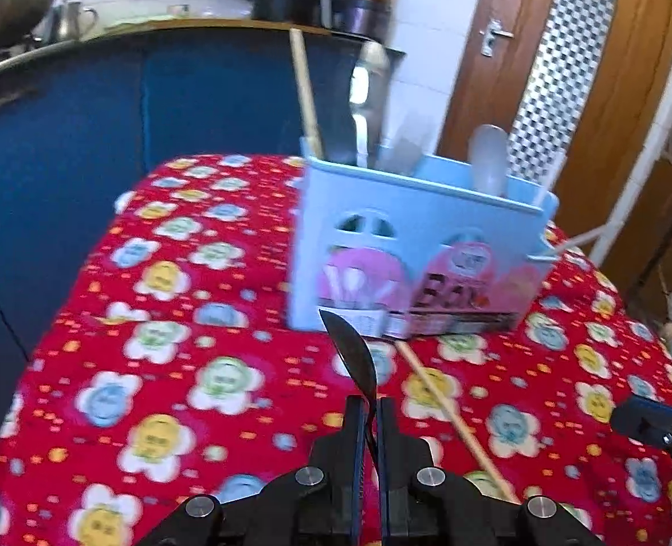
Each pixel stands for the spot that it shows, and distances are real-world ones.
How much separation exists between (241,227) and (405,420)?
22.1 cm

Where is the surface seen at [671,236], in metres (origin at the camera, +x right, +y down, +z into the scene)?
(0.621, -0.096, 0.438)

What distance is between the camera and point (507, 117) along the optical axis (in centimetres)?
128.3

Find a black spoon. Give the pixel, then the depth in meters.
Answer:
(353, 354), 0.129 meters

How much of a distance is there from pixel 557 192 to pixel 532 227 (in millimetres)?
1454

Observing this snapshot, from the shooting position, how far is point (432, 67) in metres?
1.358

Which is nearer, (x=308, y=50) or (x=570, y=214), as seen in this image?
(x=308, y=50)

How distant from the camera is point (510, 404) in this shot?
0.642 feet

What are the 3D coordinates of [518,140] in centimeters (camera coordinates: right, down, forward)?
(76.6, -60.2, 131.6)

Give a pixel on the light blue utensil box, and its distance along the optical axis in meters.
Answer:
(415, 260), 0.201 meters

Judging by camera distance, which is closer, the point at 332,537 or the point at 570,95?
the point at 332,537

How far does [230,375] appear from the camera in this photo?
192mm

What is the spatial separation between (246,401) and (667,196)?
1456 mm

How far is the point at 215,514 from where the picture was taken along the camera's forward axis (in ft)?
0.196

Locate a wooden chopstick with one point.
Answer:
[451, 414]

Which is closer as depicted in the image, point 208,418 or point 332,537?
point 332,537

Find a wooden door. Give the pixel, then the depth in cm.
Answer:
[570,65], 103.5 cm

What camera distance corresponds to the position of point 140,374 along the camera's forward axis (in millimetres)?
181

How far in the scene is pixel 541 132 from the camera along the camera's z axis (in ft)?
4.089

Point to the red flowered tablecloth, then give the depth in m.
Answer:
(164, 380), 0.181 m

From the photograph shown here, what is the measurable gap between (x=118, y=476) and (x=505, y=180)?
0.301m

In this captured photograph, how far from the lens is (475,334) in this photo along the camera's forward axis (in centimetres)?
24.8
